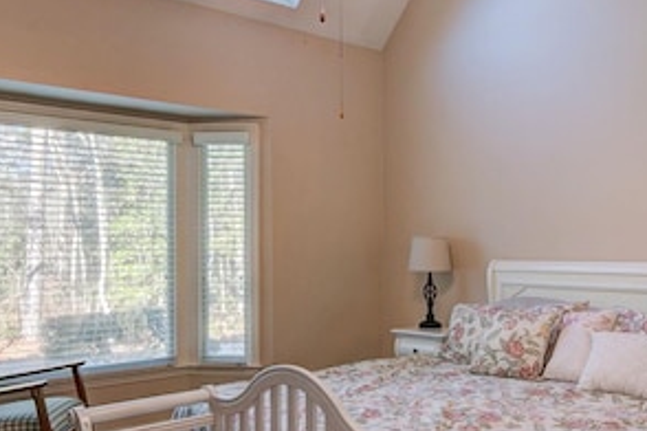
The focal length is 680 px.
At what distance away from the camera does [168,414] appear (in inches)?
149

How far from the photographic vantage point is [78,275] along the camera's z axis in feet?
14.5

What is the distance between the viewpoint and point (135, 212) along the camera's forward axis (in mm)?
4637

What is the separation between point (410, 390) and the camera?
9.56ft

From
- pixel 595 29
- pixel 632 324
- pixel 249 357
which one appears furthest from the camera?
pixel 249 357

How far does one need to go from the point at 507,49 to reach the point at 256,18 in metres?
1.65

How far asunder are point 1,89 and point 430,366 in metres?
2.83

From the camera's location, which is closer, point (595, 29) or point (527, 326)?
point (527, 326)

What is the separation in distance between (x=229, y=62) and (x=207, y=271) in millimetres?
1395

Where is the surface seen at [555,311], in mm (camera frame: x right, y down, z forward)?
(1172, 483, 3331)

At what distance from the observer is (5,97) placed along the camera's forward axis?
166 inches

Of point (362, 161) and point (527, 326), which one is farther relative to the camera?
point (362, 161)

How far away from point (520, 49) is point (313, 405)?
3.01m

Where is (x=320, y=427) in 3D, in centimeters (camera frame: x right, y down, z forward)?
(-1, 70, 219)

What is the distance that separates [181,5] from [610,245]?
2922 millimetres

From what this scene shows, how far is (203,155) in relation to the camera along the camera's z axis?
15.8 ft

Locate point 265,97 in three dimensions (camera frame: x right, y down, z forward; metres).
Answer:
(-0.37, -0.78, 4.71)

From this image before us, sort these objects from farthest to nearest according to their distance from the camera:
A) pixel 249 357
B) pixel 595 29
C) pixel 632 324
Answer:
pixel 249 357
pixel 595 29
pixel 632 324

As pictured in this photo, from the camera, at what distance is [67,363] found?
4.25 meters

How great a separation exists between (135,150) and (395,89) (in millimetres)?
1902

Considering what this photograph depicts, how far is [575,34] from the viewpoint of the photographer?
12.9ft

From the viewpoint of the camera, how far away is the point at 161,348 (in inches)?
184

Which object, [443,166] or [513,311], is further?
[443,166]
